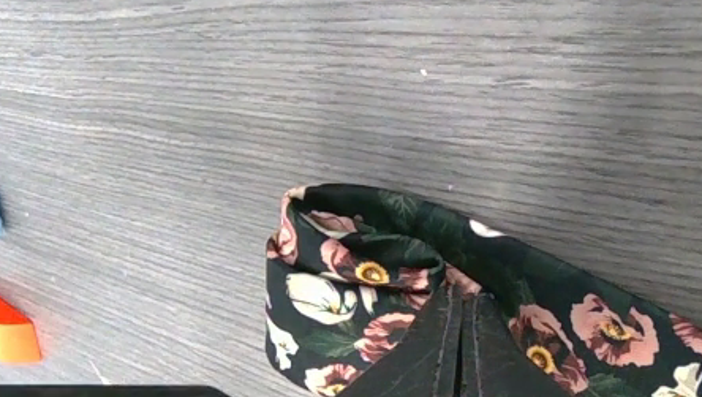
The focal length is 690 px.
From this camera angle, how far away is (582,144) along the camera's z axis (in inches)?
5.10

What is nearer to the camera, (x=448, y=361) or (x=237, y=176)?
(x=448, y=361)

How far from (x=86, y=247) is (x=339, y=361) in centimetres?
16.2

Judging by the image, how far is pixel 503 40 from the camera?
134 millimetres

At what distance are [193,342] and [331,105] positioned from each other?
12.6cm

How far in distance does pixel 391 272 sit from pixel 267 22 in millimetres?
72

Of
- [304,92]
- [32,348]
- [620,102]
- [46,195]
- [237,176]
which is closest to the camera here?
[620,102]

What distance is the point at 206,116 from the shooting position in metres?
0.208

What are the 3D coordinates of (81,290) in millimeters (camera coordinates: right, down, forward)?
(-110, 39, 307)

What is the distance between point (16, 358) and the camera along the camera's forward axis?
367 millimetres

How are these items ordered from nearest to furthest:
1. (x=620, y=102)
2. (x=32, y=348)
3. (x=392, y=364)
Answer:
(x=392, y=364) → (x=620, y=102) → (x=32, y=348)

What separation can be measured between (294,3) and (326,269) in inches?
2.53

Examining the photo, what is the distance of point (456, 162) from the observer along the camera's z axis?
0.152 meters

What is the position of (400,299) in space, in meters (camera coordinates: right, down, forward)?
(0.011, 0.022, 0.151)

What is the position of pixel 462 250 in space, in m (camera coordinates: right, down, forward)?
(0.025, 0.012, 0.150)

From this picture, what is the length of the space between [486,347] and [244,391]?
0.161m

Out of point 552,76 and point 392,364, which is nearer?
point 392,364

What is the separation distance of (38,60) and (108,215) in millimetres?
58

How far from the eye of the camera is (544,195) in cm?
13.9

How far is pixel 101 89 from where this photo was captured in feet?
0.788

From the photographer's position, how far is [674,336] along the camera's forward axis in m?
0.121

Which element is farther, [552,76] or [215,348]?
[215,348]

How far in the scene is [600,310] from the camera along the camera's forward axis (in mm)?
131
